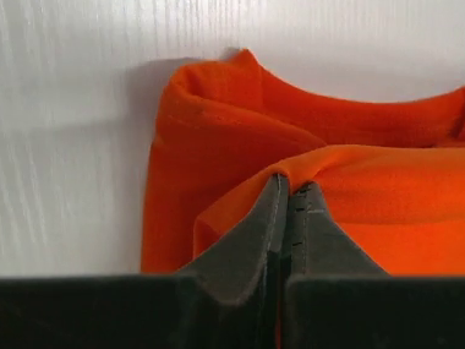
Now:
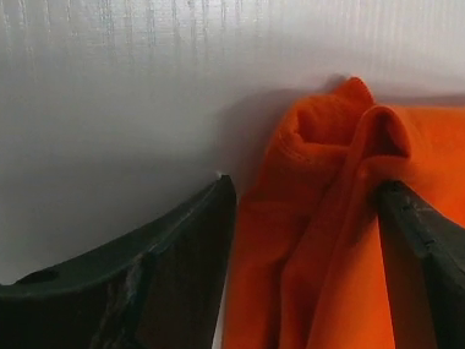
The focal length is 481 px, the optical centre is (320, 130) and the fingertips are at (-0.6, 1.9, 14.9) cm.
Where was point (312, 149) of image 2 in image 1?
[203, 102]
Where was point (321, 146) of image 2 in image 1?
[212, 101]
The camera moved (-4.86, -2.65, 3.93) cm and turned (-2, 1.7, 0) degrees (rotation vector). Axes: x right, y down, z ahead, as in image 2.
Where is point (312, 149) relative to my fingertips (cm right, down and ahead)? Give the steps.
In image 1: (203, 102)
Lens distortion: small
Without the rotation = (203, 102) rotated by (2, -1.7, 0) degrees = (187, 85)
Shift in x = 187 - 312 = -125 px
Pixels from centre = 187 - 320 = -133 px
Depth = (focal length * move right - pixels from centre * move ahead) / shift = (481 * (-4.86) - (-133) * 3.93) / (-125) = (-2337.66 - (-522.69)) / (-125) = -1814.97 / (-125) = 14.5 cm
Right of the camera = (x - centre x) * depth / focal length = (312 - 320) * 14.5 / 481 = -0.2 cm
Down from the camera = (y - centre y) * depth / focal length = (149 - 130) * 14.5 / 481 = 0.6 cm
Offset = (right, down, depth) - fingertips = (-0.2, 0.6, 14.5) - (-0.6, 1.9, 14.9) = (0.4, -1.3, -0.4) cm
Between the fingers? maybe
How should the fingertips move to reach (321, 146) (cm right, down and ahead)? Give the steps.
In image 1: (212, 101)
Lens distortion: small
Without the rotation = (212, 101) rotated by (2, -1.7, 0) degrees = (197, 84)
Shift in x = 197 - 321 = -124 px
Pixels from centre = 197 - 320 = -123 px
Depth = (focal length * move right - pixels from centre * move ahead) / shift = (481 * (-4.86) - (-123) * 3.93) / (-124) = (-2337.66 - (-483.39)) / (-124) = -1854.27 / (-124) = 15.0 cm
Right of the camera = (x - centre x) * depth / focal length = (321 - 320) * 15.0 / 481 = 0.0 cm
Down from the camera = (y - centre y) * depth / focal length = (146 - 130) * 15.0 / 481 = 0.5 cm
Offset = (right, down, depth) - fingertips = (0.0, 0.5, 15.0) - (-0.6, 1.9, 14.9) = (0.6, -1.4, 0.1) cm
Between the fingers? maybe
